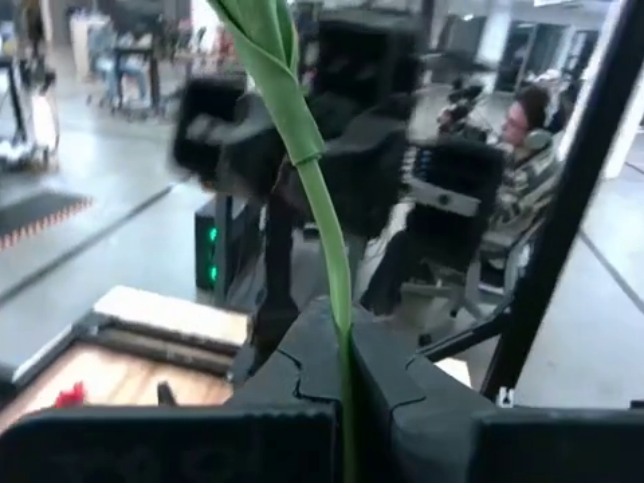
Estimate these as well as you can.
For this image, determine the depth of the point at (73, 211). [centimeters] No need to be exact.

about 317cm

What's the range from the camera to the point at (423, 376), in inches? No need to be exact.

about 3in

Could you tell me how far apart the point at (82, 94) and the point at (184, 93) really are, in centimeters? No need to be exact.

about 568cm

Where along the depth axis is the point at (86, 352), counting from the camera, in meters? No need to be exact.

about 0.76m

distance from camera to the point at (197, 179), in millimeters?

about 267mm

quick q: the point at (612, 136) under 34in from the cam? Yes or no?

yes

